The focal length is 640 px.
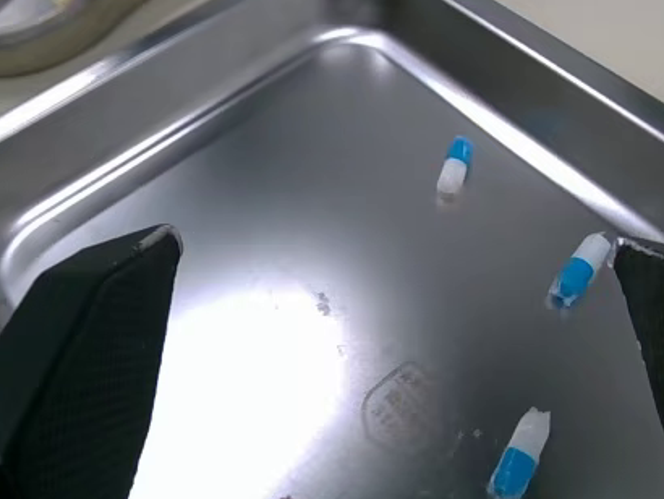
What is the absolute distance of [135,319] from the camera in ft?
0.268

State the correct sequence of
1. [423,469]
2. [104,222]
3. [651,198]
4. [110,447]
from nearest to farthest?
[110,447] → [423,469] → [651,198] → [104,222]

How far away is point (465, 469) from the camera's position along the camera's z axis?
0.540 ft

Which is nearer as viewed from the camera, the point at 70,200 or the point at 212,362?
the point at 212,362

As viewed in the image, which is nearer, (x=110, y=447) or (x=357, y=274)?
(x=110, y=447)

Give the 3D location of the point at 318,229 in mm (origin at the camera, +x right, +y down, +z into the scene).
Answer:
(-4, -7, 210)

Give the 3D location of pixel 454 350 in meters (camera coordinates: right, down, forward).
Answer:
(0.035, 0.029, 0.182)

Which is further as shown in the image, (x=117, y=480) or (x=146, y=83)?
(x=146, y=83)

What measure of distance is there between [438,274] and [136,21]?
0.174m

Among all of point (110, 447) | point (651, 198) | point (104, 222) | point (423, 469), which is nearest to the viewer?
point (110, 447)

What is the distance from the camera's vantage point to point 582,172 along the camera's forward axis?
0.205m

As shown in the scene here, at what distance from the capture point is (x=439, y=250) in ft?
0.654

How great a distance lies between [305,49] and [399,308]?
4.70 inches

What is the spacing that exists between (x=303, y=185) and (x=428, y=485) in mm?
106

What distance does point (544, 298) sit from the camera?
18.5cm

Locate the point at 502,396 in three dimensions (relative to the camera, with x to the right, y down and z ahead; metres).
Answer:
(0.046, 0.040, 0.173)

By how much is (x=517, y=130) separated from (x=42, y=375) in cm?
19.0

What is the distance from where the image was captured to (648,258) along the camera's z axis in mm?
92

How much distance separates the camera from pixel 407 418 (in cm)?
17.4

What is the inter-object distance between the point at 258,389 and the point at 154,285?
98 millimetres

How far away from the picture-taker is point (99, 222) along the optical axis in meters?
0.225

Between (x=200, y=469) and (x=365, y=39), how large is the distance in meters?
0.171

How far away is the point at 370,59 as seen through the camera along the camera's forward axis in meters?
0.249
